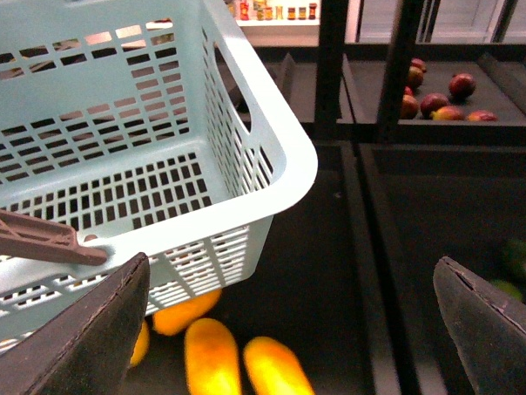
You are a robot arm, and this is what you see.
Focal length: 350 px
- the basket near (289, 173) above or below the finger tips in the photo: above
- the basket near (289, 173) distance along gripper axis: 93 mm
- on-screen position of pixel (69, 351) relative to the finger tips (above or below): below
